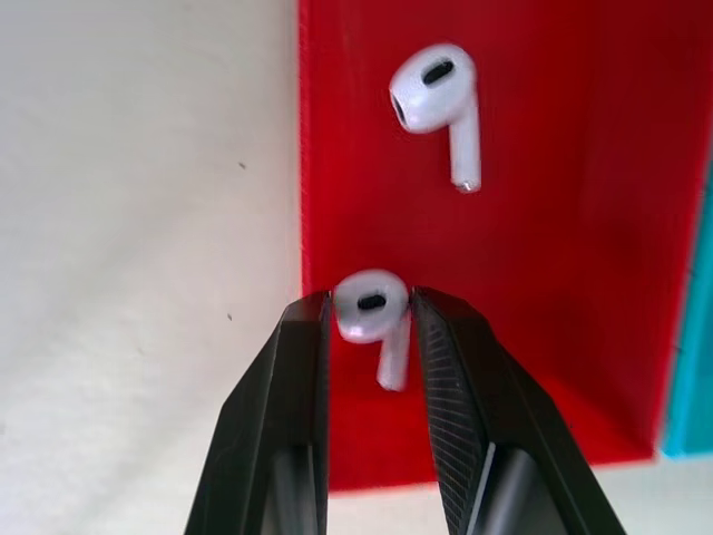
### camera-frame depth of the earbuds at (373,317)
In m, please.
The camera is 0.102 m from the earbuds at (373,317).

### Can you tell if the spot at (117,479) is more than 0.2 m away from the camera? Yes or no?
No

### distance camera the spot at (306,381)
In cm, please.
Its depth is about 6.4 cm.

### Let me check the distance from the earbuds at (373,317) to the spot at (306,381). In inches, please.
Around 1.6 in, point to point.

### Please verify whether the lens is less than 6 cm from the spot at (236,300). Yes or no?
No

